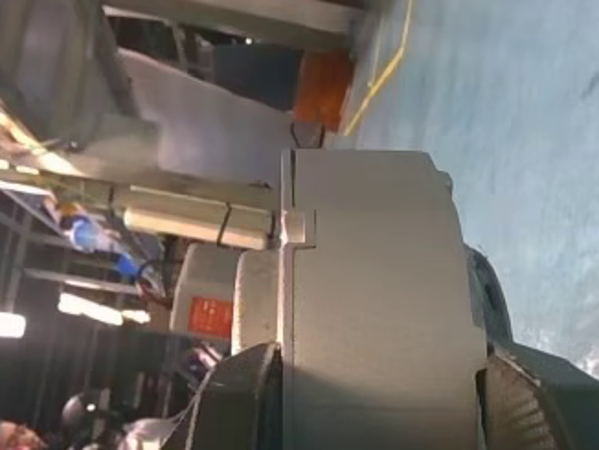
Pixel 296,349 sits 95 millimeters from the camera.
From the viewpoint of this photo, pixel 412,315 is 97 millimeters away.
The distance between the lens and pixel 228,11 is 1090 millimeters.
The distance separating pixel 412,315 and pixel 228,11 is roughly 1051 millimeters.
